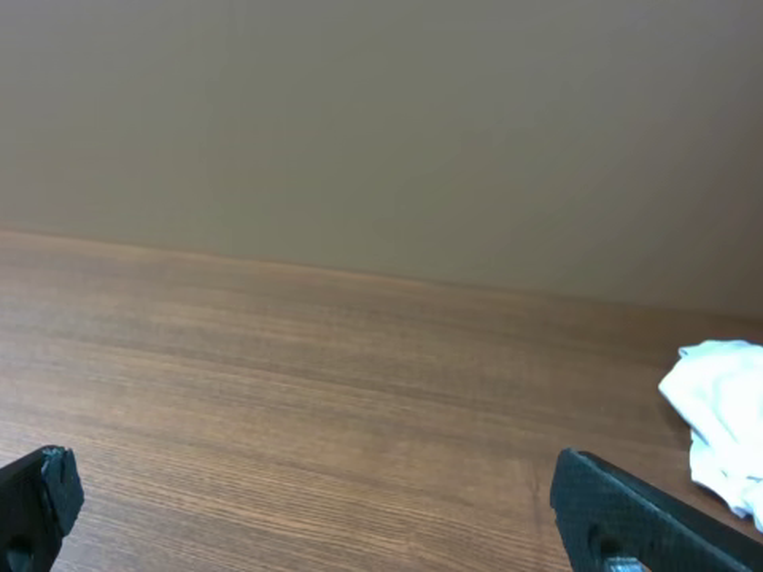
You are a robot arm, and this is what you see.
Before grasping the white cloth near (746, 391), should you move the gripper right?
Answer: Yes
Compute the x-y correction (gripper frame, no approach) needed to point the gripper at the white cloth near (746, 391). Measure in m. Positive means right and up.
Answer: 0.309, -0.153
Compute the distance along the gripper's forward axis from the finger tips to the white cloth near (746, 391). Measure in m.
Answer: 0.234
